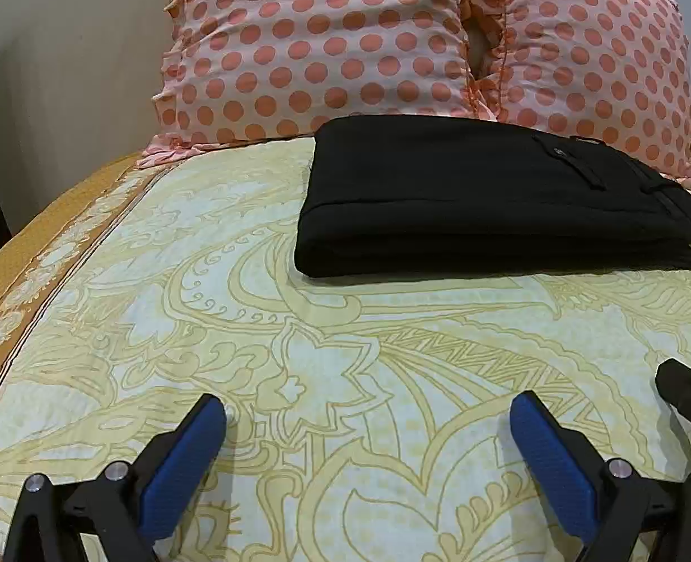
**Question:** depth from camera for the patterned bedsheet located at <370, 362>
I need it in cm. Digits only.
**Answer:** 13

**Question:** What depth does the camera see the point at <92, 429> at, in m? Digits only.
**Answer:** 0.10

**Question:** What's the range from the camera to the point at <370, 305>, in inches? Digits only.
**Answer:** 6

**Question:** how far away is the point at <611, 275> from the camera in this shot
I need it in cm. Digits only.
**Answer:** 17

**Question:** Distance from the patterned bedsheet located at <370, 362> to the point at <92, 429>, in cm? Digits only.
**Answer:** 12

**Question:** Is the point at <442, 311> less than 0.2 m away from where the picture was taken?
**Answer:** yes

